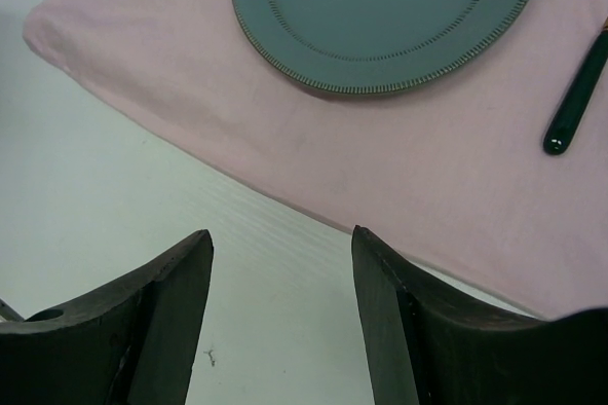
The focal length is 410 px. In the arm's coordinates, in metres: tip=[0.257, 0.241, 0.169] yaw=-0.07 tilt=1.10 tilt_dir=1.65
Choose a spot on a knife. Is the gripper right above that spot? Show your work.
Knife: pixel (580, 101)
Going straight down, the gripper lands at: (346, 251)
Gap right in the picture ≈ 0.150 m
Gap up in the picture ≈ 0.087 m
Picture right, in the arm's axes = (cos(yaw), sin(yaw)) = (cos(-0.07), sin(-0.07)) = (0.998, -0.070)
Picture up, in the arm's axes = (-sin(yaw), cos(yaw)) = (0.070, 0.998)
Move = gap right × picture right + gap up × picture up = 0.150 × (0.998, -0.070) + 0.087 × (0.070, 0.998) = (0.156, 0.076) m
New position = tip + move = (0.257, 0.241) + (0.156, 0.076) = (0.413, 0.317) m
Distance to move = √(0.156² + 0.076²) = 0.174 m
Lined up (within 0.02 m)? 0.174 ≥ 0.02, so no
